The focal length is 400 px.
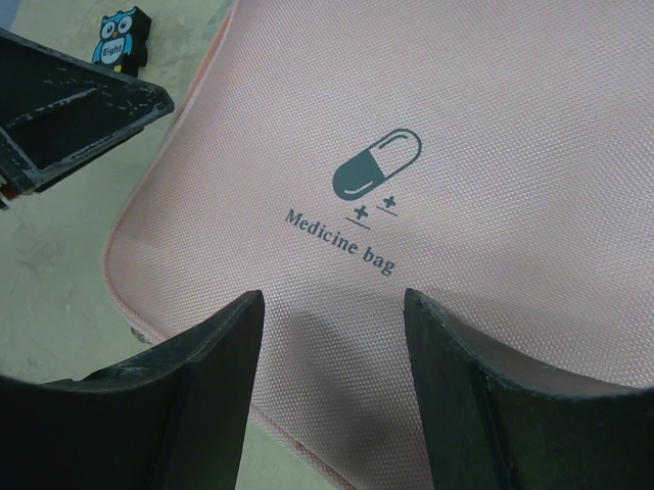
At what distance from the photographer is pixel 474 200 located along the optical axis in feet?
0.477

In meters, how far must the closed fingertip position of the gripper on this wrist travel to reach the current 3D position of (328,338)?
0.017

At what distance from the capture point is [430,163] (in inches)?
6.09

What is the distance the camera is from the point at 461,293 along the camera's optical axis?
141mm

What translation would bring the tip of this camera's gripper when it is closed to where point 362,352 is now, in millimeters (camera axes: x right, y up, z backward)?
(11, -20, 0)

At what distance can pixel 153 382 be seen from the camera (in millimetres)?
65

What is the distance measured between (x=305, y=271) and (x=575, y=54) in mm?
128

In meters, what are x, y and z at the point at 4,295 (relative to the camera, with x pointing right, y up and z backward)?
(-0.335, -0.045, -0.403)

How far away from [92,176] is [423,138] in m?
0.349

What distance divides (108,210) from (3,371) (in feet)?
0.624

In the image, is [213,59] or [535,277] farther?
[213,59]

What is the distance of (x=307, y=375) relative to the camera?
156 mm

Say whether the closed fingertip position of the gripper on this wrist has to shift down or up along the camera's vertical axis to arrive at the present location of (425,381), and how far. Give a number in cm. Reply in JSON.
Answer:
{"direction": "down", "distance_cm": 1.9}

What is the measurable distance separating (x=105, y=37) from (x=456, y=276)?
415 millimetres

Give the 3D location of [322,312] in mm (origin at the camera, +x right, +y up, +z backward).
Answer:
(-5, -24, -159)

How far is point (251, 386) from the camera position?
0.129m

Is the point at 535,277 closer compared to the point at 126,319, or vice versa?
the point at 535,277

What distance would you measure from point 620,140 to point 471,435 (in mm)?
114

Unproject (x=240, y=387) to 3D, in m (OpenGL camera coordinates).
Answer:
(-0.027, -0.039, -0.115)

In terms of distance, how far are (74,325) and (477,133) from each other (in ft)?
1.210

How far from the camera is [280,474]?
25.4 centimetres

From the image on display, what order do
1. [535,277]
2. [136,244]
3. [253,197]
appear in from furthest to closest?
[136,244] → [253,197] → [535,277]

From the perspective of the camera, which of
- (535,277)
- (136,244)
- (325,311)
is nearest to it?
(535,277)

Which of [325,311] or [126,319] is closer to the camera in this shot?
[325,311]

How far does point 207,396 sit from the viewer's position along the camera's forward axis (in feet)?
0.285

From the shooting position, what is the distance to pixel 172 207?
202 mm

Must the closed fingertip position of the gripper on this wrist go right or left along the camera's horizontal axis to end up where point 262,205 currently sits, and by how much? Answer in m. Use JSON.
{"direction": "left", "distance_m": 0.031}
